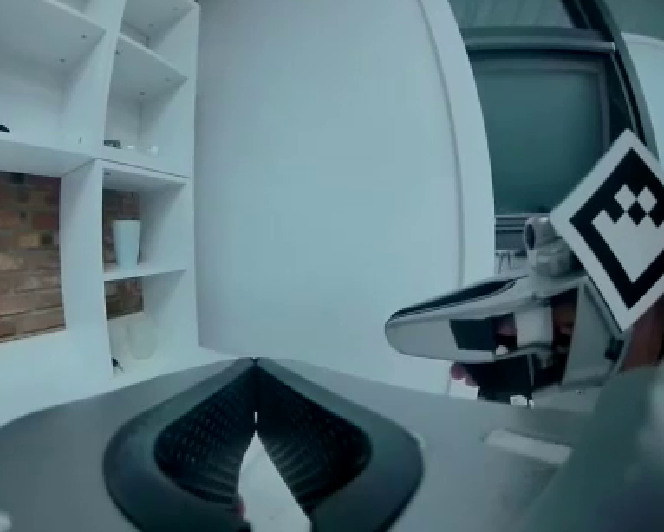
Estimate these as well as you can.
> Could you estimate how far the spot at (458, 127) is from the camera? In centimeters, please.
Approximately 76.9 cm.
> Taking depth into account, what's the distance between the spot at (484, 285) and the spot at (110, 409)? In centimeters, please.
Approximately 23.1 cm.
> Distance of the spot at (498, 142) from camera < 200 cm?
Yep.
